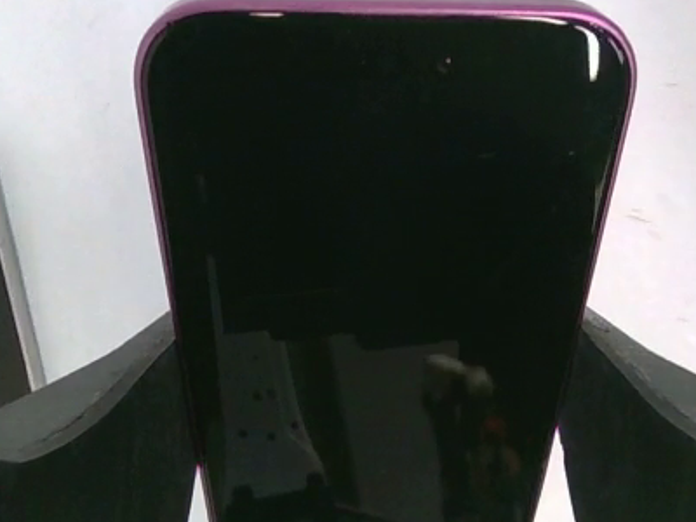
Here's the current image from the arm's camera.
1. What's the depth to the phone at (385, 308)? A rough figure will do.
4 inches
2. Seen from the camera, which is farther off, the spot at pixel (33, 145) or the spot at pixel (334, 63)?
the spot at pixel (33, 145)
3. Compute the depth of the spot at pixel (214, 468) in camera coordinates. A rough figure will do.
5 inches
